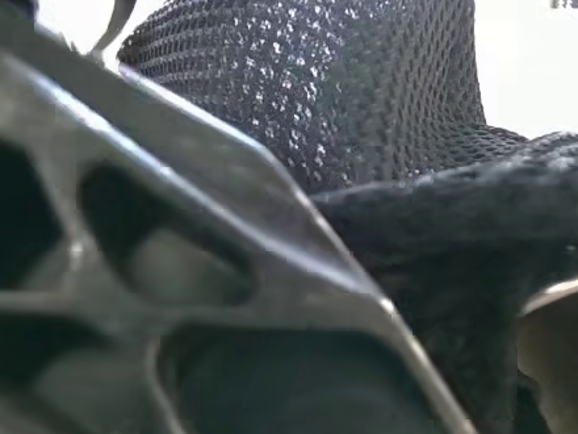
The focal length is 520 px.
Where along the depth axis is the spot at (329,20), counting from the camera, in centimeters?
13.9 centimeters
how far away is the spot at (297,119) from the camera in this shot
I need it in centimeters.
11.4 centimeters
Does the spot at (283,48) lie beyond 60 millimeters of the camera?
Yes
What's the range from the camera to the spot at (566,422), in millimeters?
129 millimeters
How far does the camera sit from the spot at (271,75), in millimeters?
124 millimeters
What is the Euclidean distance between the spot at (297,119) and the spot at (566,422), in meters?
0.102 meters
